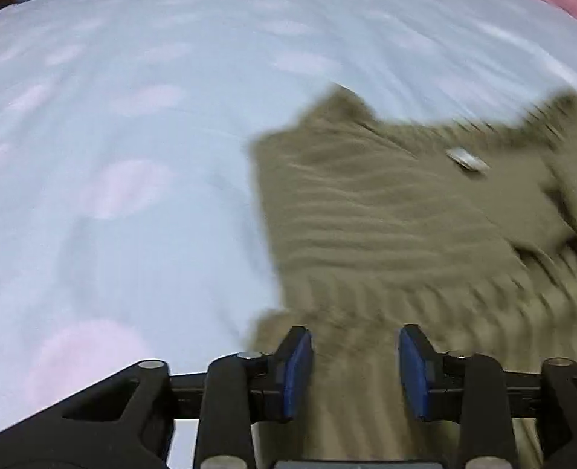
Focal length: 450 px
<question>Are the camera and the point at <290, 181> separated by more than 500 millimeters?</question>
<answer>No.</answer>
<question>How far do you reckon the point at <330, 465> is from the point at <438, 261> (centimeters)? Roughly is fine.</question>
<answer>16 centimeters.</answer>
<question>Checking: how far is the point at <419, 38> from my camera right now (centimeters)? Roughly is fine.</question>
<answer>52 centimeters.</answer>
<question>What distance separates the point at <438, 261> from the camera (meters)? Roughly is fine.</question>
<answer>0.20 meters.</answer>
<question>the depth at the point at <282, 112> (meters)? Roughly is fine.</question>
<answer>0.37 meters.</answer>
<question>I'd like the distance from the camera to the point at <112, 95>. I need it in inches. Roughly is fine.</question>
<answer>16 inches.</answer>
